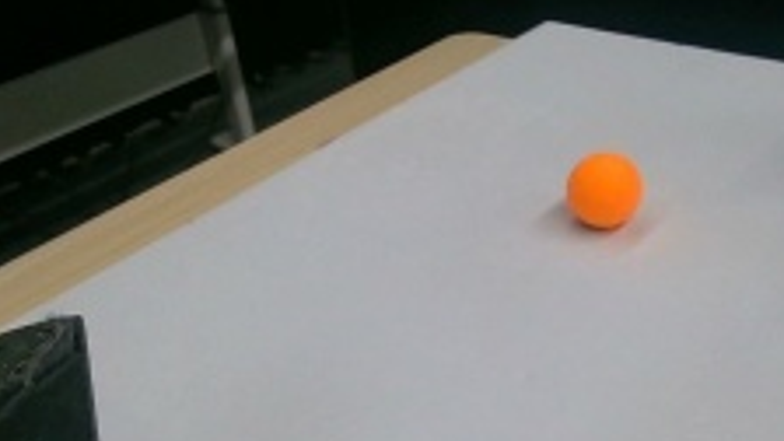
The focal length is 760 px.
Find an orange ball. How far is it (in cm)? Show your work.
Pixel: (607, 187)
Edges: (605, 152), (605, 229)
Size in the image = 229 − 152 = 77 px
Real size ≈ 4.2 cm
Depth = focal length × real size / size in the image = 760 × 4.2 / 77 = 41.5 cm
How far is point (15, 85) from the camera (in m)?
1.79
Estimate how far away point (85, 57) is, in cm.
186.0
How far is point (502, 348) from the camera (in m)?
0.36
